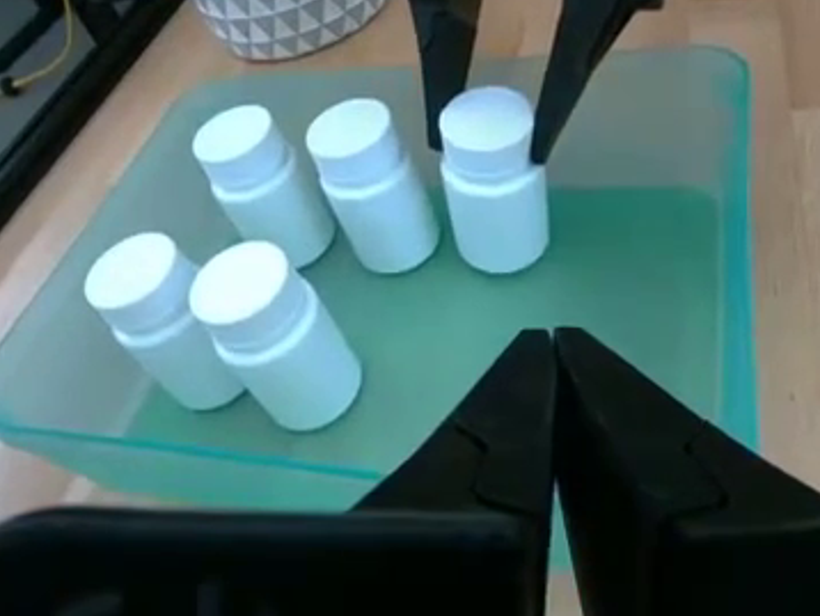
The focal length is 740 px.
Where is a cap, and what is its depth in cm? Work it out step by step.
Pixel: (353, 147)
Edges: (312, 156), (393, 130)
Apparent size = sqrt((393 - 312)^2 + (156 - 130)^2) = 85 px
Actual size ≈ 3.3 cm
Depth = focal length * actual size / apparent size = 740 * 3.3 / 85 = 28.7 cm
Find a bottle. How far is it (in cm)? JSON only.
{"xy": [257, 308], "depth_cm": 24.0}
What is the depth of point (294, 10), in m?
0.451
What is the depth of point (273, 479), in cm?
21.8
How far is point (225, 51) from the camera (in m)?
0.507
